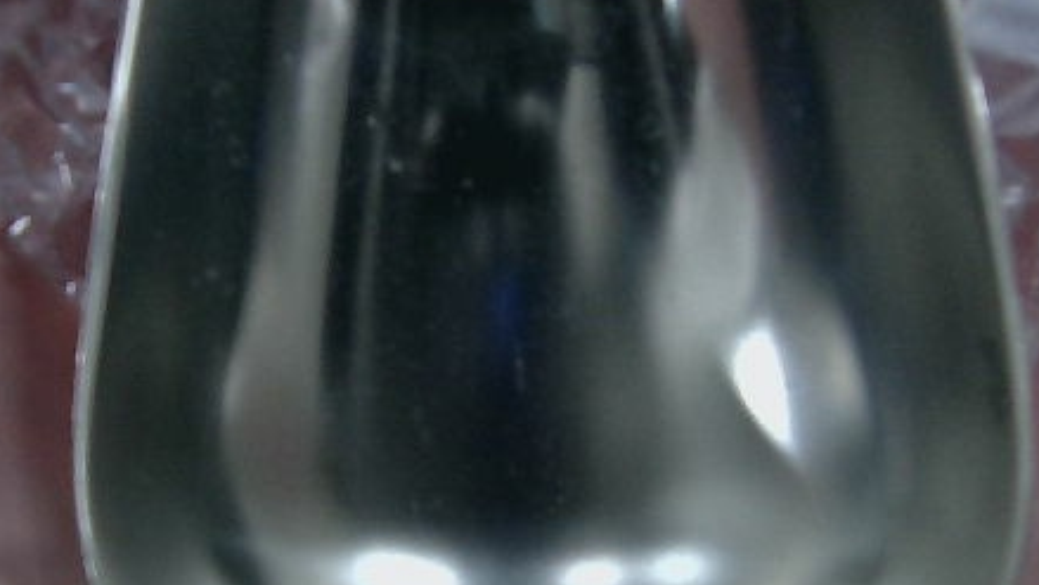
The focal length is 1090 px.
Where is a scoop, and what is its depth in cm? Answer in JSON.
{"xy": [457, 207], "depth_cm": 11.5}
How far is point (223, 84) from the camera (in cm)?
11.4
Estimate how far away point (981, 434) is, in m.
0.112
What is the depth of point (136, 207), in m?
0.112
